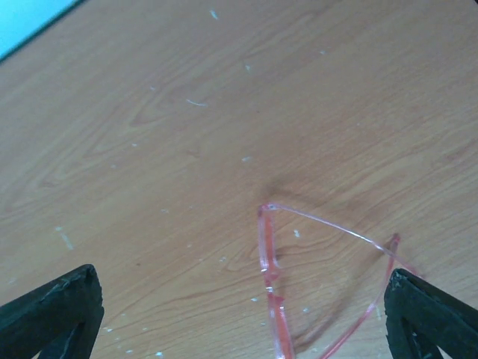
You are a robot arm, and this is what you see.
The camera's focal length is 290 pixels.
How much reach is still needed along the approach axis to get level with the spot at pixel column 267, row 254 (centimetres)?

14.5cm

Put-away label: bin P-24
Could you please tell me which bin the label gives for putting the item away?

The label gives bin P-24.

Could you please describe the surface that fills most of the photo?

It is a brown wood-grain surface with small pale scuffs and specks.

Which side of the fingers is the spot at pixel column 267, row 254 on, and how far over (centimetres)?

2.4cm to the right

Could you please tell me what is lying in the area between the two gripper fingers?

A thin, see-through pinkish-red strip bent into an angular shape lies between the gripper fingers.

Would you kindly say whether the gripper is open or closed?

It is open.

